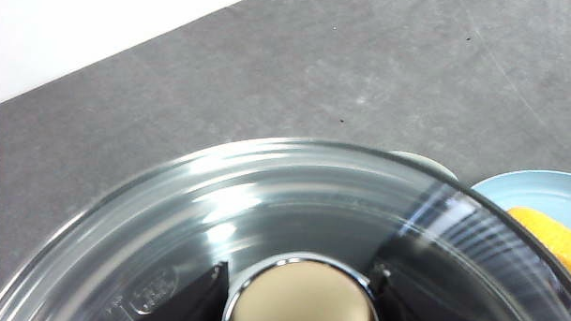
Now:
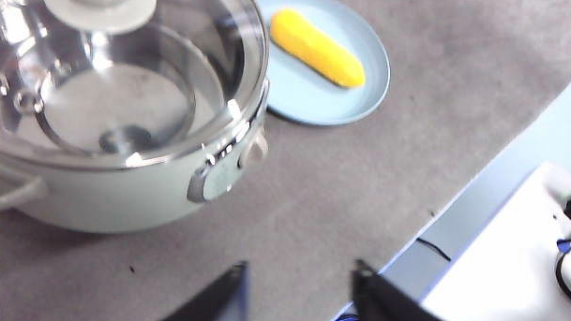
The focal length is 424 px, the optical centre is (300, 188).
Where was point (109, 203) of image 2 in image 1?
out of view
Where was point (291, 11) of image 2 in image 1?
[528, 212]
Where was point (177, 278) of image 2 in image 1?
out of view
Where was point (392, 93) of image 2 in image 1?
out of view
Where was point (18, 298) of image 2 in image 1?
out of view
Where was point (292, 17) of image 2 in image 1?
[534, 222]
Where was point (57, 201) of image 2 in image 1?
out of view
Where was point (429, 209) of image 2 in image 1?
out of view
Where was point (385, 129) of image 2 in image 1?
out of view
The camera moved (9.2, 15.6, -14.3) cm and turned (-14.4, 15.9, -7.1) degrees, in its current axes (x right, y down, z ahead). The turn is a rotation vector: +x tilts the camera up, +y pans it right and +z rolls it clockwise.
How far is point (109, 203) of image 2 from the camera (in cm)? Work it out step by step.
In image 1: out of view, so can't triangulate
Depth ≈ 30.7 cm
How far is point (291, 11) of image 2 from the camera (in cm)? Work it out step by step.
In image 1: (528, 212)
Lens distortion: small
With the camera's turn undone = (528, 212) rotated by (14.4, -15.9, 7.1) degrees = (396, 126)
Parallax in y = 126 − 11 = 115 px
Pixels from centre = 126 − 188 = -62 px
Depth = (focal length × move down − pixels from centre × move ahead) / parallax = (424 × 15.6 − (-62) × (-14.3)) / 115 = (6614.4 − 886.6) / 115 = 5727.8 / 115 = 49.8 cm
